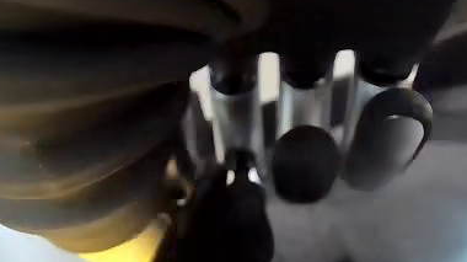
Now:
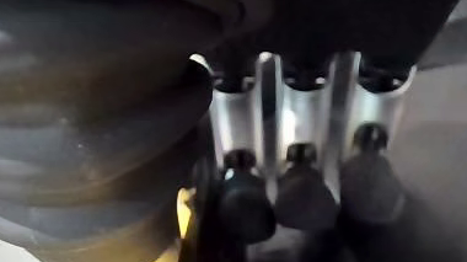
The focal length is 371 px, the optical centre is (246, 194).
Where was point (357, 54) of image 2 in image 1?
on the gripper
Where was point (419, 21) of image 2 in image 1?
on the gripper
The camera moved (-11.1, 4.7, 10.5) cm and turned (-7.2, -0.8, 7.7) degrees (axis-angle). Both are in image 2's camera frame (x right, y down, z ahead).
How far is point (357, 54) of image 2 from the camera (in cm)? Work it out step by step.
In image 1: it moves with the camera, so can't triangulate
Depth by eye ≈ 9.1 cm
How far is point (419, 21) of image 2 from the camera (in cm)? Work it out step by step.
In image 1: it moves with the camera, so can't triangulate
Depth by eye ≈ 7.6 cm
